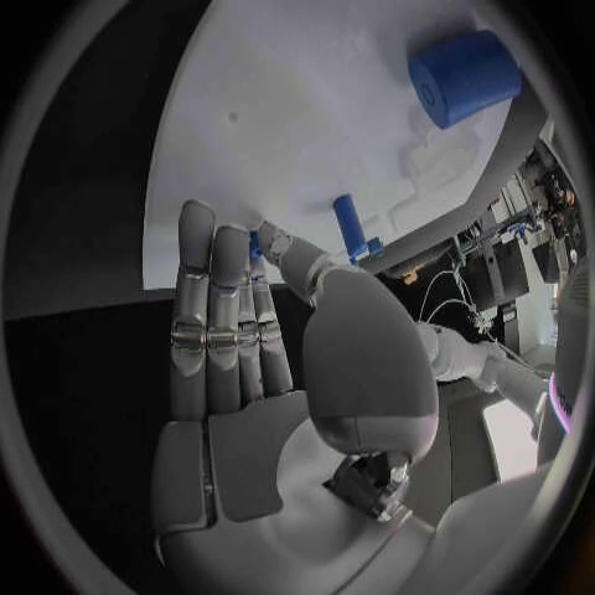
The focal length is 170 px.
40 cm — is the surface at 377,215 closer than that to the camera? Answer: yes
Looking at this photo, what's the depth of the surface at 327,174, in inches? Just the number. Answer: 4.1
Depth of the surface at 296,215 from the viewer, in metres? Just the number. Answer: 0.139
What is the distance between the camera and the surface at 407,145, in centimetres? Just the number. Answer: 9.0
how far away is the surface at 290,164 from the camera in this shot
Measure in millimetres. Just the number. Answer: 87
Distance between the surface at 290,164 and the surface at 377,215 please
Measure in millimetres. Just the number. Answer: 152
